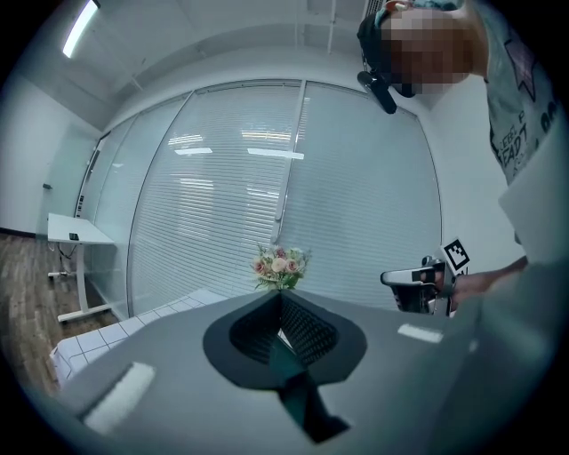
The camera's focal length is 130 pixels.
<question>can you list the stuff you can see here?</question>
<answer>there's a person, a handheld device with a square marker, a bunch of flowers, a checked cloth, a white desk, window blinds, ceiling lights and part of the gripper.</answer>
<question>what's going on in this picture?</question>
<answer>a fisheye view from a gripper shows a room with glass walls and blinds, where a person with a blurred face stands on the right holding a handheld device with a black and white square marker near it.</answer>
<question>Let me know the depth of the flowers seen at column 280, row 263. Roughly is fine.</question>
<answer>344mm</answer>
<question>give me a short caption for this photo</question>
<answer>gripper's view of flowers and a person in an office</answer>
